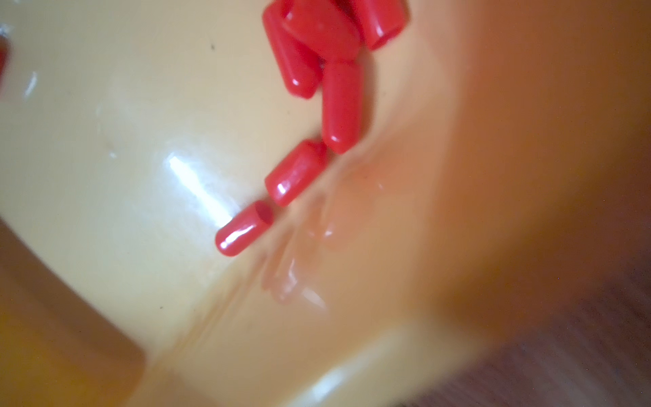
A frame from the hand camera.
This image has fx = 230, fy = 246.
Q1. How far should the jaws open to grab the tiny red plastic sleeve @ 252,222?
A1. 1.1 cm.

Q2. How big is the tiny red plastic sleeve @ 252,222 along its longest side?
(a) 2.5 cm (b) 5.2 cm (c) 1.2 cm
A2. (a) 2.5 cm

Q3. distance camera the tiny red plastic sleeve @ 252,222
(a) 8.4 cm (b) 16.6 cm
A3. (a) 8.4 cm

